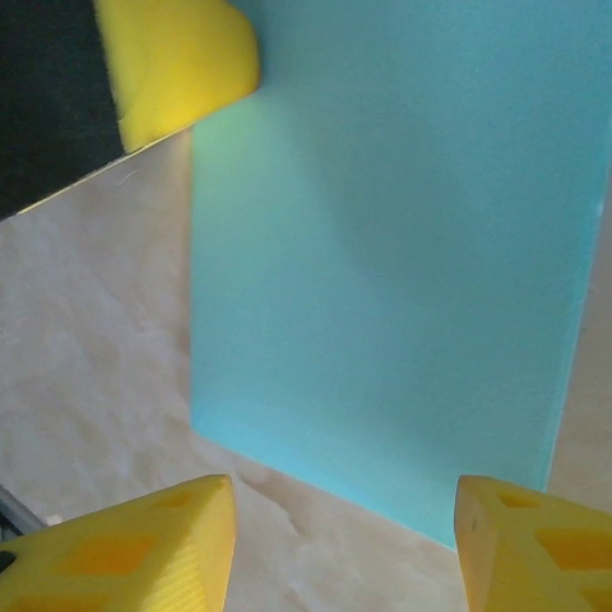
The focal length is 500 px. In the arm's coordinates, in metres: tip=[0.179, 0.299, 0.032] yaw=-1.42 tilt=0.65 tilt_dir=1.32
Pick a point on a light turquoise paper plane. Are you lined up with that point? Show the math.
Light turquoise paper plane: pixel (398, 203)
Going straight down, the gripper lands at: (405, 451)
Offset right in the image ≈ -0.003 m
Offset up in the image ≈ 0.054 m
Image right, in the arm's axes = (cos(yaw), sin(yaw)) = (cos(-1.42), sin(-1.42)) = (0.150, -0.989)
Image up, in the arm's axes = (-sin(yaw), cos(yaw)) = (0.989, 0.150)
Move = offset right · image right + offset up · image up = -0.003 · (0.150, -0.989) + 0.054 · (0.989, 0.150) = (0.053, 0.011) m
New position = tip + move = (0.179, 0.299) + (0.053, 0.011) = (0.232, 0.310) m
Length of the move = √(0.053² + 0.011²) = 0.054 m
Lined up (within 0.02 m)? 0.054 ≥ 0.02, so no
